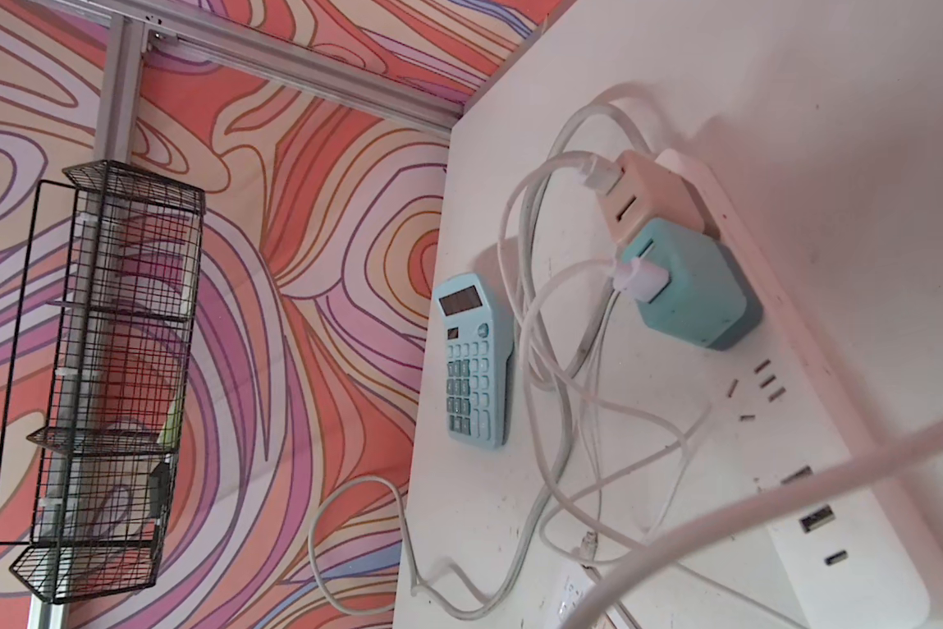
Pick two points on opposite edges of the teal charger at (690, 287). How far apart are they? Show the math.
True size ≈ 4.2 cm
Endpoints: (672, 336), (710, 238)
Size in the image = sqrt((710 - 672)^2 + (336 - 238)^2) = 105 px
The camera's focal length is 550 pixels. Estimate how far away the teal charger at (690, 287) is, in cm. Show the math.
Depth = focal length * true size / size in the image = 550 * 4.2 / 105 = 22.0 cm
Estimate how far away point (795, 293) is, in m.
0.241
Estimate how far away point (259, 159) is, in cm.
68.1
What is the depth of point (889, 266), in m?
0.207
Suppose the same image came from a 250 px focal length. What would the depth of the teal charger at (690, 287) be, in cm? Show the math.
Depth = focal length * true size / size in the image = 250 * 4.2 / 105 = 10.0 cm
